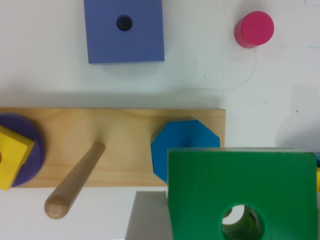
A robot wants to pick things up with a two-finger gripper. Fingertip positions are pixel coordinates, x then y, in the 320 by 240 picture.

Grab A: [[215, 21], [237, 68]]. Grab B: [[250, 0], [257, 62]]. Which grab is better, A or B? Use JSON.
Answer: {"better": "B", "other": "misses"}

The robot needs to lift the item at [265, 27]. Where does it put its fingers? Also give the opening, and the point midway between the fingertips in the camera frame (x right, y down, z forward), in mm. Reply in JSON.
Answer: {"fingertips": [[240, 7], [262, 54]], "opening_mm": 57, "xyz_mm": [100, -98, 342]}

